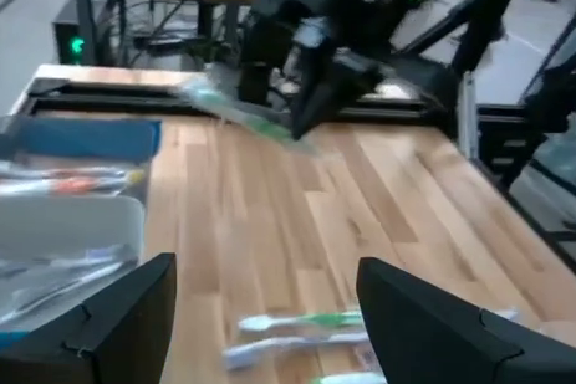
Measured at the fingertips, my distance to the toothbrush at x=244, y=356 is 290 mm.
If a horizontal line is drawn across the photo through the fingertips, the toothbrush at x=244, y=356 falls below it.
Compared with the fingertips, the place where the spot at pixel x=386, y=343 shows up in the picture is lower.
